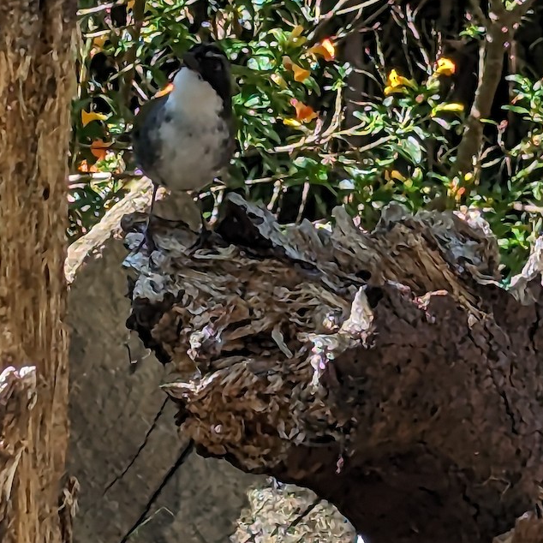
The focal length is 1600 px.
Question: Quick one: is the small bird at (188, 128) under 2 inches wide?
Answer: No

